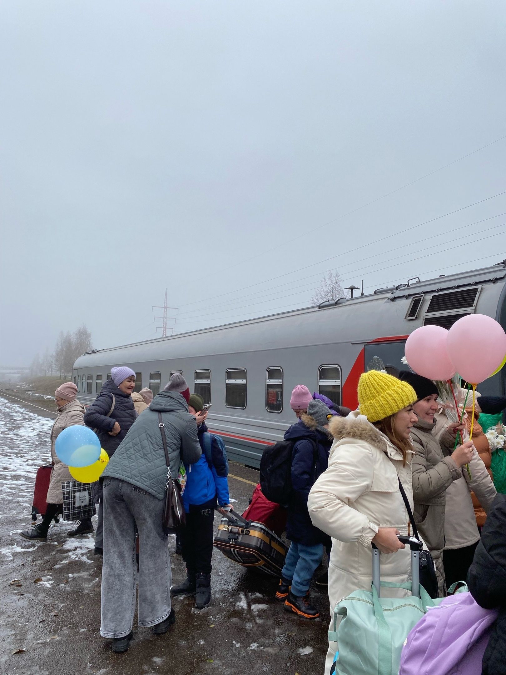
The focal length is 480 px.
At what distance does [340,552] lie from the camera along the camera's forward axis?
2.38 meters

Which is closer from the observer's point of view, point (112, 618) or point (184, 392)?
point (112, 618)

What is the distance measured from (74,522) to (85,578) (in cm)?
199

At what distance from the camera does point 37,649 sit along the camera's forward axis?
3484 millimetres

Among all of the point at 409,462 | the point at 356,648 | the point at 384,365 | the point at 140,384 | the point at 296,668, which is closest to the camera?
the point at 356,648

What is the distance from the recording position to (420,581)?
239 cm

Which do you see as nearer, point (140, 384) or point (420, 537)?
point (420, 537)

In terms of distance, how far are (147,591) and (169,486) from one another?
803mm

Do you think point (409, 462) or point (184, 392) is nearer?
point (409, 462)

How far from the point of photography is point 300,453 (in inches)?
153

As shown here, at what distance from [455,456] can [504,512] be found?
63.9 inches

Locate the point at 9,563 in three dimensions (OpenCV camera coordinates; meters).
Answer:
(-2.56, 2.38, 5.02)

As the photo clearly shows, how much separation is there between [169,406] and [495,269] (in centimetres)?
473

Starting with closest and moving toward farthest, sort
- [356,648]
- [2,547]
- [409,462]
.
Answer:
[356,648] < [409,462] < [2,547]

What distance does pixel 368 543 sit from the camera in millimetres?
2178

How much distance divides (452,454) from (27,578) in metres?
4.17

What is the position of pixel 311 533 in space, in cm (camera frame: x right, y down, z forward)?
(48, 161, 391)

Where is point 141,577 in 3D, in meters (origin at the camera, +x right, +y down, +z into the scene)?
(-0.83, 1.79, 3.56)

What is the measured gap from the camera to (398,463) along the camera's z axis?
2.51 m

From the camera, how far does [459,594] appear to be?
5.55ft

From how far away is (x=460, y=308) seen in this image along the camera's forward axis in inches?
246

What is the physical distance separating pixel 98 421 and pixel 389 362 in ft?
13.4

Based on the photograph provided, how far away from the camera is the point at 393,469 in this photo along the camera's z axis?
2436 millimetres
